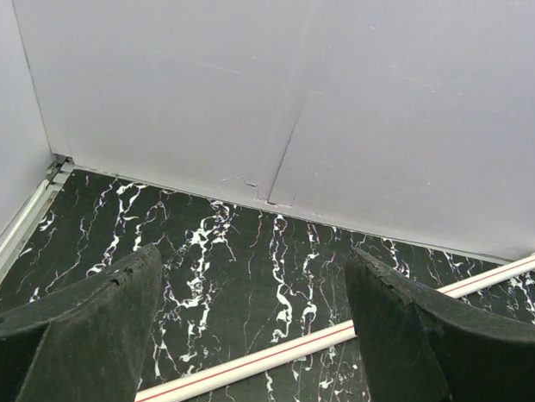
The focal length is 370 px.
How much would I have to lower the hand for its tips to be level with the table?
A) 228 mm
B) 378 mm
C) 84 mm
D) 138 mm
B
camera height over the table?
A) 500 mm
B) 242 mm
A
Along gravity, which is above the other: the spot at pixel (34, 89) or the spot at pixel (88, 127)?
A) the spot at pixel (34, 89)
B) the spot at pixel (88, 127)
A
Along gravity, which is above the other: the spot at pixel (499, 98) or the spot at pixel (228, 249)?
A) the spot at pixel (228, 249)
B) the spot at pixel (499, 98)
B
